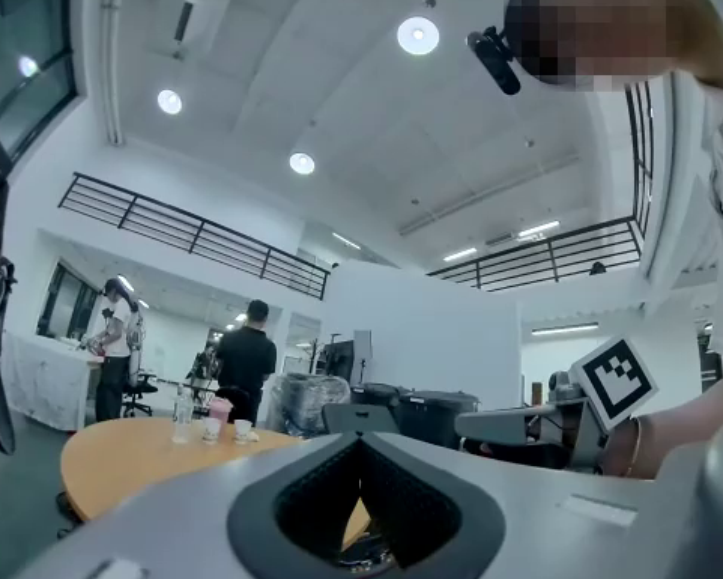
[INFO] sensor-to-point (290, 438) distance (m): 0.97
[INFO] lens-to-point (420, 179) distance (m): 5.85
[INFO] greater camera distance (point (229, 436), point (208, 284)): point (208, 284)
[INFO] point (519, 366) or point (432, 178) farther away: point (432, 178)
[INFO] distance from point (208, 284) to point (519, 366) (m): 4.97
